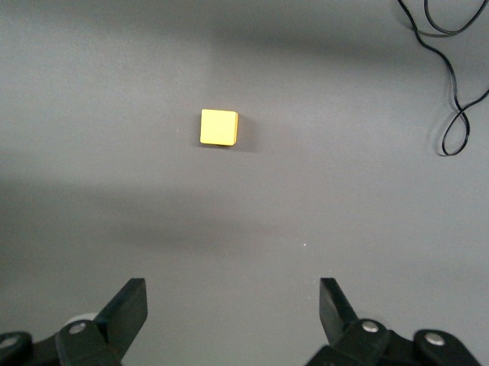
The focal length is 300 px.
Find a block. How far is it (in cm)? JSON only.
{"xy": [218, 123], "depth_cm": 43.8}
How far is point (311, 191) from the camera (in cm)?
49.8
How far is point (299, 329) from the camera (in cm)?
54.8
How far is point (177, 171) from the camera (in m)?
0.501
